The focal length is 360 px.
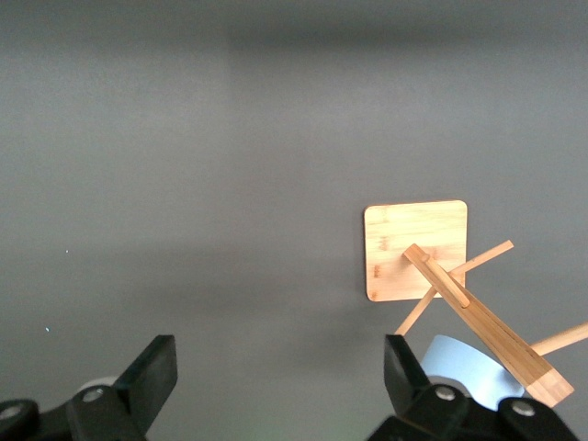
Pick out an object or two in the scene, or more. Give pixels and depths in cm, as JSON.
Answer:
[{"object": "cup", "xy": [463, 367], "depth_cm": 28.4}]

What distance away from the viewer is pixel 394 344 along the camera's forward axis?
13.7 cm

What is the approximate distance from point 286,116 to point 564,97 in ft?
1.378

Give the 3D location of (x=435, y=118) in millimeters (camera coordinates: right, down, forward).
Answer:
(212, -158, 538)

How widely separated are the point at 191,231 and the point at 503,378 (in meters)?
0.463

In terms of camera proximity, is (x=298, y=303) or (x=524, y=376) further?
(x=298, y=303)

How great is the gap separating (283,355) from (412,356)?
1.749 feet

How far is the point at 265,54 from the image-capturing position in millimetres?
524

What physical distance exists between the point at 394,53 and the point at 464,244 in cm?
31.4

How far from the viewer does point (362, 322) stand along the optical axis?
606mm

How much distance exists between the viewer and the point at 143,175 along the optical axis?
0.561 meters

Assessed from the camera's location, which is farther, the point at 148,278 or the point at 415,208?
the point at 148,278

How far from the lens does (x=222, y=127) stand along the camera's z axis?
545 millimetres

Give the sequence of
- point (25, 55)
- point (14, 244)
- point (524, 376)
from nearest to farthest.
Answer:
point (524, 376), point (25, 55), point (14, 244)

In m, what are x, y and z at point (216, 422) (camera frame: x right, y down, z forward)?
(-0.148, 0.369, 0.650)

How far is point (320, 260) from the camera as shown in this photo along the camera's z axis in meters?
0.585

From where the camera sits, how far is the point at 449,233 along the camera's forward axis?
563 millimetres

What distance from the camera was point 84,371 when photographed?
0.632m
